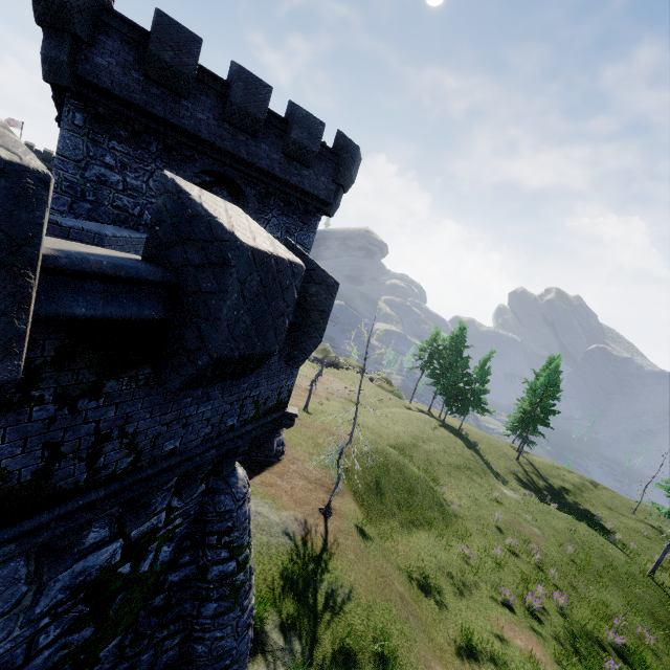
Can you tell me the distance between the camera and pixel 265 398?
21.1 feet

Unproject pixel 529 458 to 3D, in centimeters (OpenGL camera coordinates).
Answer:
(2518, -1595, -4344)

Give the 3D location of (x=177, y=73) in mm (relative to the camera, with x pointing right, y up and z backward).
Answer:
(-5067, 8400, -10773)

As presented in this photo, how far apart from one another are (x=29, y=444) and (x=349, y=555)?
12690 mm

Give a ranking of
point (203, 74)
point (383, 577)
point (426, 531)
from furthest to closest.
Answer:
point (426, 531), point (383, 577), point (203, 74)

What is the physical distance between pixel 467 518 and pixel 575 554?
7798mm

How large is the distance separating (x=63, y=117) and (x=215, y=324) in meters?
12.1

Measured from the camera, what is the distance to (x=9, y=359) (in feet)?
6.40

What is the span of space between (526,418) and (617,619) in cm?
2405

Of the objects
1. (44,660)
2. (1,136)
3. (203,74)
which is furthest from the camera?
(203,74)

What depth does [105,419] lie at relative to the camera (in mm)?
3502

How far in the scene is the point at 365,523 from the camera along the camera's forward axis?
1526 centimetres

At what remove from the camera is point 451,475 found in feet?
88.0

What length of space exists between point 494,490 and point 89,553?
2944cm

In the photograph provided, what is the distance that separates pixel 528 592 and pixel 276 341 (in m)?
18.9

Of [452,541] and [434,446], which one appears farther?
[434,446]

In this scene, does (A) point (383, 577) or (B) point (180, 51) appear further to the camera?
(A) point (383, 577)

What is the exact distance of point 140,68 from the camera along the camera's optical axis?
10578 millimetres

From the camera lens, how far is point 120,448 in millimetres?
3812

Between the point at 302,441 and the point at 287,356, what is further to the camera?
the point at 302,441

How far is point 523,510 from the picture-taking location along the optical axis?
25.3 meters

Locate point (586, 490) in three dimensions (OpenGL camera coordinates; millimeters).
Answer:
(29240, -18055, -38906)

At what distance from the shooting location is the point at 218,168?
42.7ft
